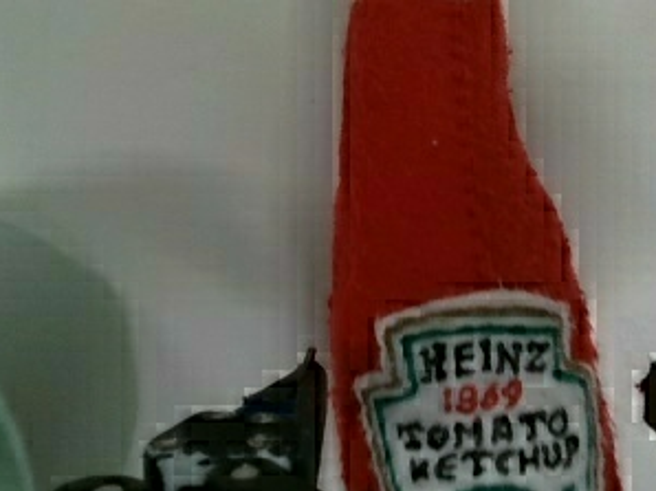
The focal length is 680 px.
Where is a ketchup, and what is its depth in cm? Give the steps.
Pixel: (445, 208)
Edges: (332, 267), (570, 262)
Apparent size = sqrt((570 - 332)**2 + (267 - 262)**2) = 238 px
Real size ~ 5.6 cm
Distance = focal length * real size / apparent size = 680 * 5.6 / 238 = 16.0 cm
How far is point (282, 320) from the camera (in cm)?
20.6
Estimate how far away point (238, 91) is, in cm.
20.4
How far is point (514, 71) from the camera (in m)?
0.204
